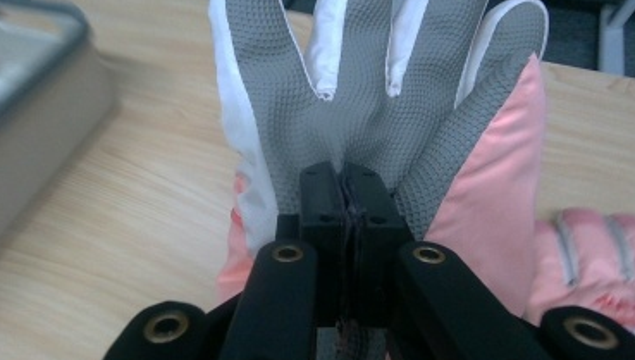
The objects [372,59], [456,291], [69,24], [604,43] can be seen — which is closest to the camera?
[456,291]

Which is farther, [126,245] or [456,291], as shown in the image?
[126,245]

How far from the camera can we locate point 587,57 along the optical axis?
1321 millimetres

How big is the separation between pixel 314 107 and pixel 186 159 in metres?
0.222

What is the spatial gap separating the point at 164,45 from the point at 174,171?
0.178 m

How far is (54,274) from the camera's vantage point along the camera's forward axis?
0.258m

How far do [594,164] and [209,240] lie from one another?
0.316m

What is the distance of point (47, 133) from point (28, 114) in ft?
0.082

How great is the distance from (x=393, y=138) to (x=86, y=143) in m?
0.306

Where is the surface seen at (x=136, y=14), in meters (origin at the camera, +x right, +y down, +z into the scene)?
(-0.220, -0.201, 0.441)

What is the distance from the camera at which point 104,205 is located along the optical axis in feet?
0.954

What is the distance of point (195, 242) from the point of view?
0.274 metres

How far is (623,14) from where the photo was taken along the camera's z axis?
131.3 centimetres

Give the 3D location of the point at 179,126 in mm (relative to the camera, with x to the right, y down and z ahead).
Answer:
(-127, -49, 338)

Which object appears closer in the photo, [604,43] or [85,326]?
[85,326]

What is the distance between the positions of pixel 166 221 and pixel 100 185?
72mm

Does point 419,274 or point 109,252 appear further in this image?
point 109,252

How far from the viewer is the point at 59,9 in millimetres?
298

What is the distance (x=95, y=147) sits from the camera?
12.77 inches

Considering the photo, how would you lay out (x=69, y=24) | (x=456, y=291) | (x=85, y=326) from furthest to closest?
(x=69, y=24)
(x=85, y=326)
(x=456, y=291)

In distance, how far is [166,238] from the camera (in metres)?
0.275

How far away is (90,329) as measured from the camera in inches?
9.35

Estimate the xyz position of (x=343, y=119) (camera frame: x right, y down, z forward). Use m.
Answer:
(0.008, -0.020, 0.125)
